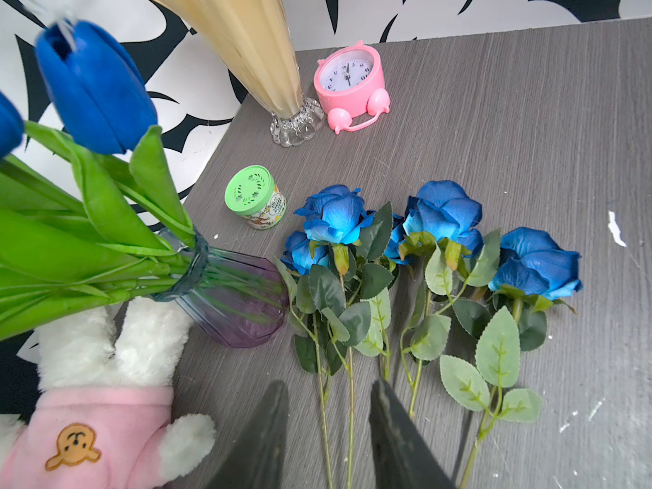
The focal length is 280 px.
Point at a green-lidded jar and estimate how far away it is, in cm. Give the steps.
Location: (254, 198)
Endpoints: (234, 175), (279, 220)
Apparent size = √((279 − 234)² + (220 − 175)²) = 64 px
Physical size ≈ 8.4 cm
Distance = focal length × physical size ÷ apparent size = 280 × 8.4 ÷ 64 = 36.8 cm
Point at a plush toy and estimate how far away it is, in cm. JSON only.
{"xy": [99, 444], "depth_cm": 24.7}
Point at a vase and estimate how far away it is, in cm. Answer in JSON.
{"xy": [229, 291], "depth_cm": 24.1}
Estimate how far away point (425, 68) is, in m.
0.43
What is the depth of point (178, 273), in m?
0.20
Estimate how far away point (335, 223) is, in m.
0.25
